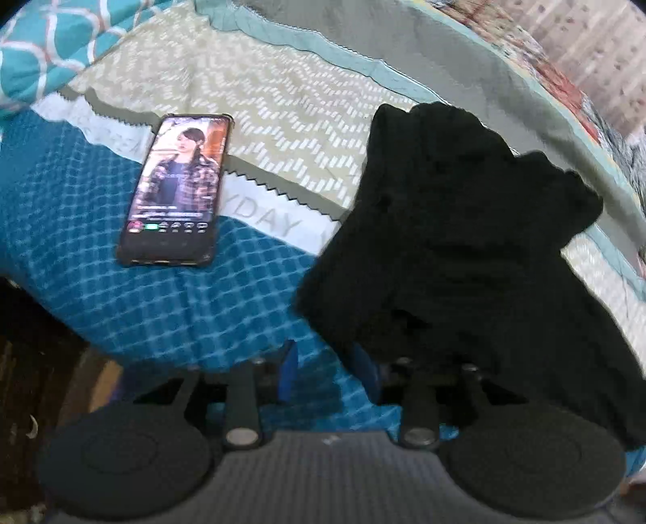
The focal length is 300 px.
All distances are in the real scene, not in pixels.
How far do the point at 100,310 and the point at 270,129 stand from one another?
0.229 m

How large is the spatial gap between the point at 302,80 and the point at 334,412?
0.367 m

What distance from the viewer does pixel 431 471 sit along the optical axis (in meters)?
0.047

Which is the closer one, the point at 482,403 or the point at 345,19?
the point at 482,403

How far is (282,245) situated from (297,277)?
29 mm

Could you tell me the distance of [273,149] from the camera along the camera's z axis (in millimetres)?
266

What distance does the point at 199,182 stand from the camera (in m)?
0.228

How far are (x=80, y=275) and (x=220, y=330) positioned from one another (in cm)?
12.5

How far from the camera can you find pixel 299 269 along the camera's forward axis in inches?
8.94

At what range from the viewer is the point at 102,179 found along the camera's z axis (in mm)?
201

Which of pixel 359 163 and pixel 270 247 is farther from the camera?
pixel 359 163

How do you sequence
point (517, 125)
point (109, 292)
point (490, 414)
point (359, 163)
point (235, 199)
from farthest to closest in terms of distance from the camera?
point (517, 125) > point (359, 163) > point (235, 199) > point (109, 292) > point (490, 414)

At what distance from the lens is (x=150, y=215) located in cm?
20.5

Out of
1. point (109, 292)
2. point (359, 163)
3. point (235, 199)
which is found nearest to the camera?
point (109, 292)

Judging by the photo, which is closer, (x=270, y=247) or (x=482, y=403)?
(x=482, y=403)

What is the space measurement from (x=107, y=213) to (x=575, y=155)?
2.854ft

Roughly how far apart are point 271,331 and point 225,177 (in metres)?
0.138

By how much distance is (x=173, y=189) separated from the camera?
0.218 meters

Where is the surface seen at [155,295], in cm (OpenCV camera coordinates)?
(-12.5, 1.3, 19.0)

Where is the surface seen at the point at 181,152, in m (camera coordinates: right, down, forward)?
(-0.134, -0.113, 0.231)

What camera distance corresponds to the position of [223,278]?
0.211 meters

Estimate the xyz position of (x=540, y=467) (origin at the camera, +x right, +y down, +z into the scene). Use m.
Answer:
(0.042, 0.039, 0.041)

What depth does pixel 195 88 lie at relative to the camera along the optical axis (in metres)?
0.267
